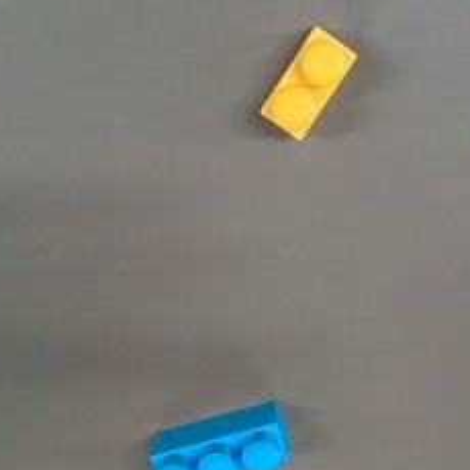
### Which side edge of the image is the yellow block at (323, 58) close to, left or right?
Right.

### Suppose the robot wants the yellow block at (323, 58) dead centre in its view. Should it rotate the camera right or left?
Right.

